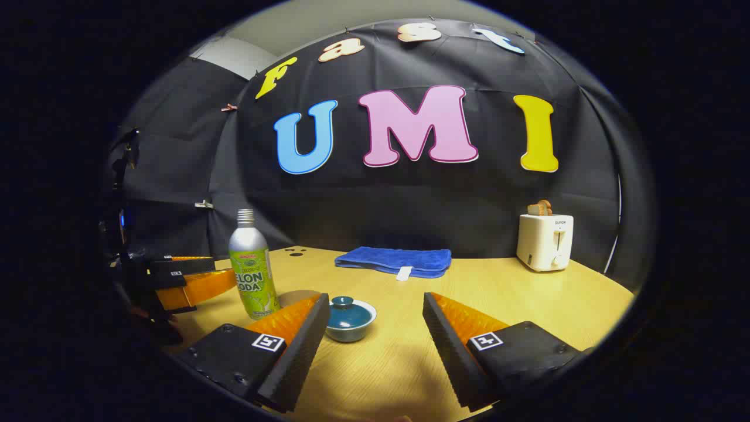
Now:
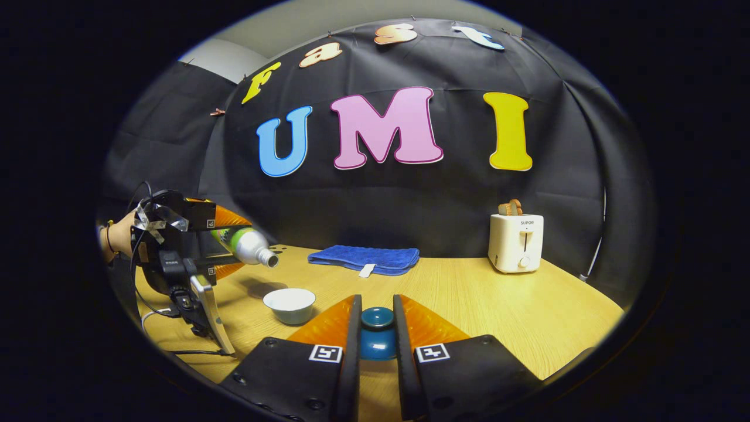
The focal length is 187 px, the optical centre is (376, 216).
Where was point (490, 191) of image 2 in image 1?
[518, 192]
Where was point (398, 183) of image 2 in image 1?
[430, 183]
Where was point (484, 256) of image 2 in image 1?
[513, 256]
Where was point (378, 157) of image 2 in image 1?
[411, 155]
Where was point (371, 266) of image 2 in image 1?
[408, 269]
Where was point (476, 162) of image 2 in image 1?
[507, 163]
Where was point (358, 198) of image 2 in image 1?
[388, 198]
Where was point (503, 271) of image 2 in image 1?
[537, 269]
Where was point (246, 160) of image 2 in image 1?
[263, 157]
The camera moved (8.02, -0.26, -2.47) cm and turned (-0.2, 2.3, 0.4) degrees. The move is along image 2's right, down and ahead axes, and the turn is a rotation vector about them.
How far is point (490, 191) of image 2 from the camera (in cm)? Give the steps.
In image 1: (518, 192)
Lens distortion: too large to triangulate
Estimated depth ≈ 48.6 cm
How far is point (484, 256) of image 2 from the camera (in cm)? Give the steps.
In image 1: (513, 256)
Lens distortion: too large to triangulate
Estimated depth ≈ 54.2 cm
